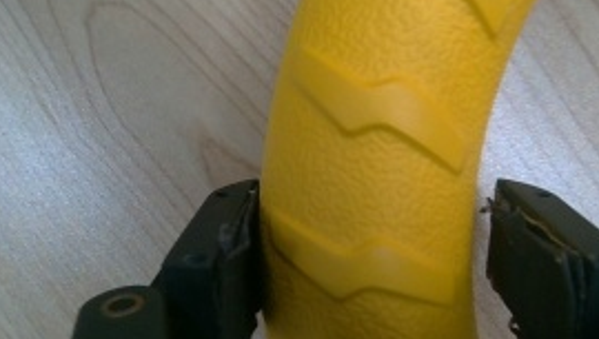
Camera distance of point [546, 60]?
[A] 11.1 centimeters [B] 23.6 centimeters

A

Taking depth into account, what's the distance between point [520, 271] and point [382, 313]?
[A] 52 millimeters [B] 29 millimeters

B

